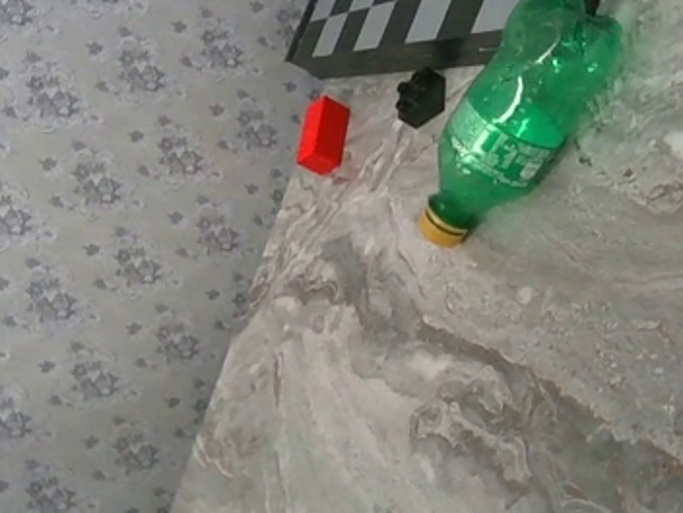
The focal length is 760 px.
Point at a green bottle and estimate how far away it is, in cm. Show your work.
Pixel: (524, 107)
Opposite edges: (433, 239), (585, 10)
Size in the image = sqrt((585 - 433)^2 + (239 - 10)^2) = 275 px
Physical size ≈ 15.7 cm
Depth = focal length * physical size / size in the image = 760 * 15.7 / 275 = 43.4 cm
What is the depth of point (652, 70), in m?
0.403
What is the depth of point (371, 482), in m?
0.480
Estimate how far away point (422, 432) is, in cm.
45.8
